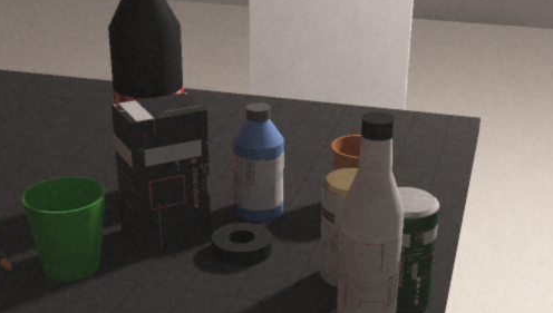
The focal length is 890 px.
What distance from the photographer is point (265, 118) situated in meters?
1.089

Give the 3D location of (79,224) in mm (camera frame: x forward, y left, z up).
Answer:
(956, 212, -73)

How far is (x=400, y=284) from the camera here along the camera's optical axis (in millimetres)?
914

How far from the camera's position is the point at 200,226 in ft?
3.528

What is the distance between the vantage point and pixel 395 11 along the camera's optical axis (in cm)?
291.5

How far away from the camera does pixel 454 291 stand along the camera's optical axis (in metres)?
2.623

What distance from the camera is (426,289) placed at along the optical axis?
3.043 ft

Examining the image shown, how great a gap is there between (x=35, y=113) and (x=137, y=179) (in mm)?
521

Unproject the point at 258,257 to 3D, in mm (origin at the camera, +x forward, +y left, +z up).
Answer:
(1025, 21, -117)

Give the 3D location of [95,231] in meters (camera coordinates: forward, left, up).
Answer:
(0.979, 0.200, -0.083)

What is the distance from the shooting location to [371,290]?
860 millimetres

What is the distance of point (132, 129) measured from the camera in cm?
98.6

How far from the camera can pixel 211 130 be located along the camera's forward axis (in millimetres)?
1398
